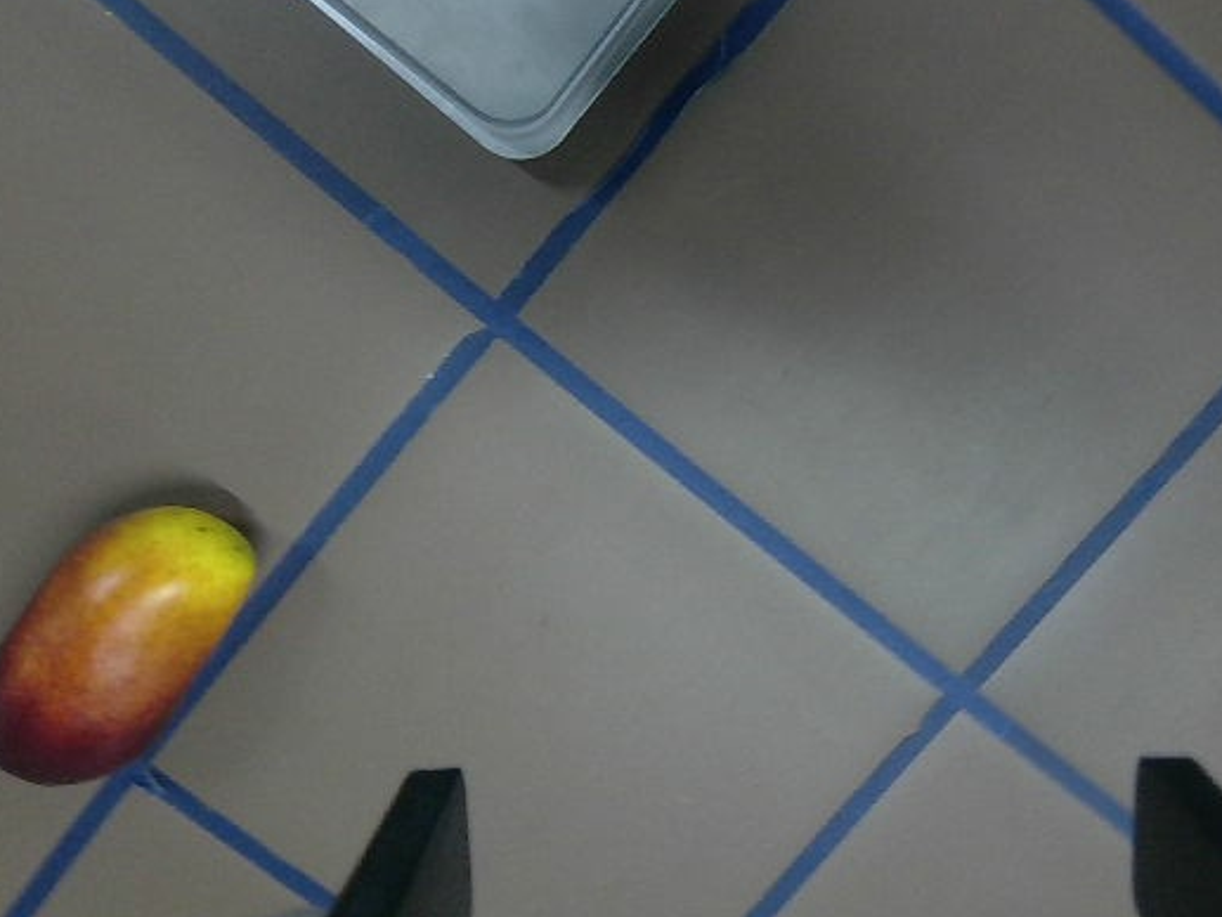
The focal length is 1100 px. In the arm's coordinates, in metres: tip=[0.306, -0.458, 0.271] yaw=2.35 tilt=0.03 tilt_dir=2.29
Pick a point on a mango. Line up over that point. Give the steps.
Mango: pixel (95, 667)
Going straight down, the gripper lands at: (725, 463)
Error right in the image: about -0.223 m
Error up in the image: about -0.058 m
Image right, in the arm's axes = (cos(yaw), sin(yaw)) = (cos(2.35), sin(2.35)) = (-0.703, 0.711)
Image up, in the arm's axes = (-sin(yaw), cos(yaw)) = (-0.711, -0.703)
Move = error right * image right + error up * image up = -0.223 * (-0.703, 0.711) + (-0.058) * (-0.711, -0.703) = (0.198, -0.118) m
Target = tip + move = (0.306, -0.458) + (0.198, -0.118) = (0.504, -0.576) m
Distance to move = sqrt(0.198^2 + (-0.118)^2) = 0.230 m
Lined up before the move (within 0.02 m)? 0.230 >= 0.02, so no
